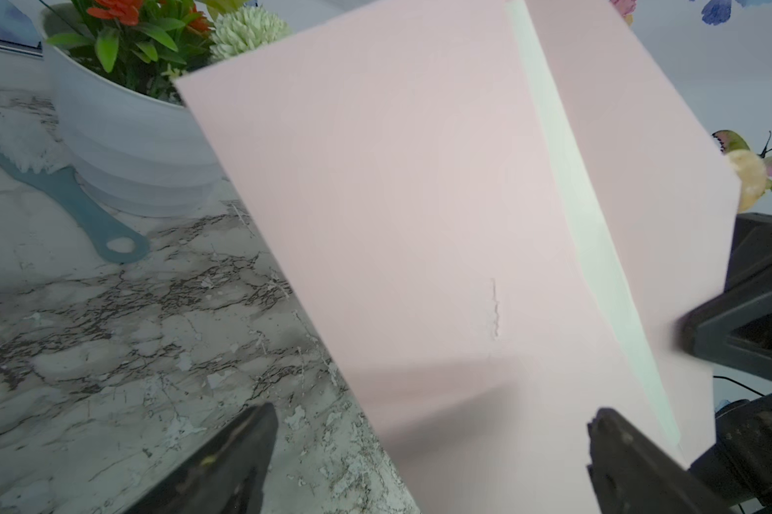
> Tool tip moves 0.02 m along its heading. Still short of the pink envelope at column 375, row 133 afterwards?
yes
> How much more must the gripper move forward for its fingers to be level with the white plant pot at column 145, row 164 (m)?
0.167 m
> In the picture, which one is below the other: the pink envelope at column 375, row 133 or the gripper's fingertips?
the gripper's fingertips
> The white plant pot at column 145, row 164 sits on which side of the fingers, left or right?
left
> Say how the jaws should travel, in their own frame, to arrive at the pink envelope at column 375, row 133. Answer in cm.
left: 1.5 cm; up: 6.9 cm; forward: 3.4 cm
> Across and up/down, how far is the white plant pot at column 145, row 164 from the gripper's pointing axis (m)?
left: 0.199 m; up: 0.023 m
